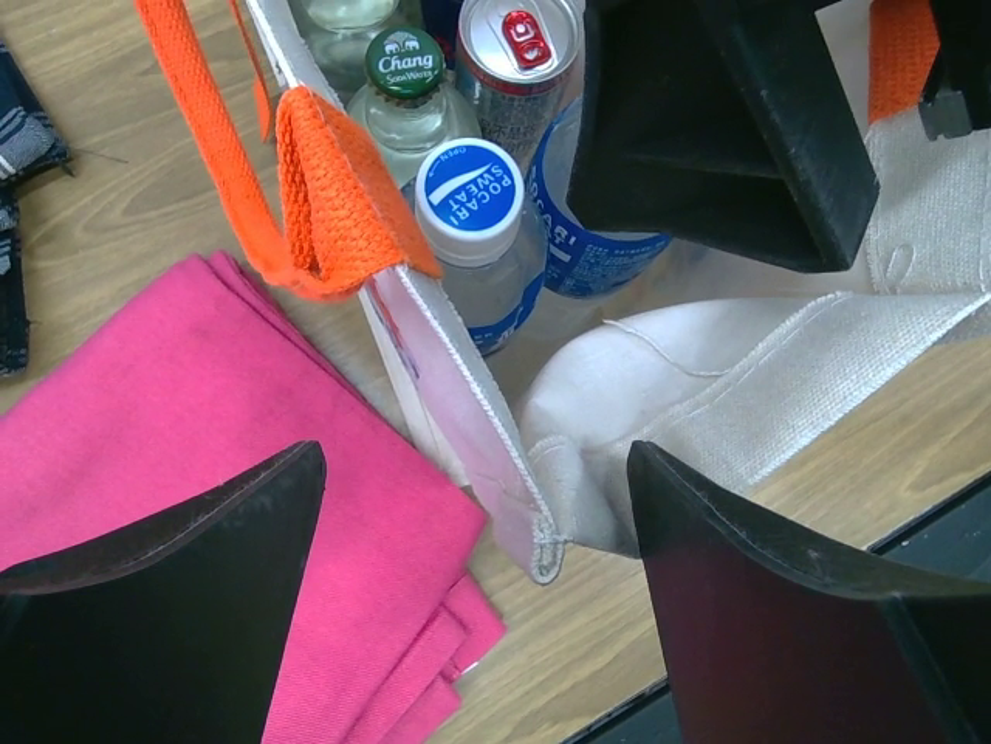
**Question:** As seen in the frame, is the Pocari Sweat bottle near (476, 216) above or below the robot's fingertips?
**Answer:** above

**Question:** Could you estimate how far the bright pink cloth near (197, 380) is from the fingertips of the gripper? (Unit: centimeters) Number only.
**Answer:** 22.6

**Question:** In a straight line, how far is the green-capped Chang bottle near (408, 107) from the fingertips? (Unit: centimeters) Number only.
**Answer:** 13.4

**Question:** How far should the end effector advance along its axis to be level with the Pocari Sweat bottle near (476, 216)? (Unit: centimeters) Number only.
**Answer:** 5.5

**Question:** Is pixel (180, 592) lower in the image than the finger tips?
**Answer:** yes

